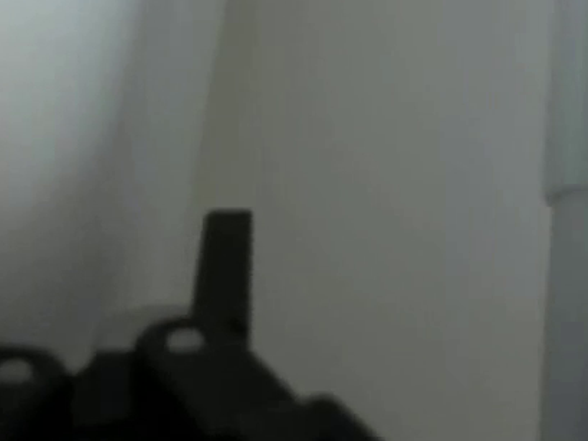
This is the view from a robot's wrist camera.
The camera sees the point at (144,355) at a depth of 11.9 centimeters.
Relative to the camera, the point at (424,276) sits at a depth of 18.5 centimeters.
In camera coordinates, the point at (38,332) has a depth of 15.6 centimeters.
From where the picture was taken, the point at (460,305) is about 18.1 centimeters away.
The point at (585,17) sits 15.8 centimeters from the camera.
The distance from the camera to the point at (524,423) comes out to 17.0 centimeters.
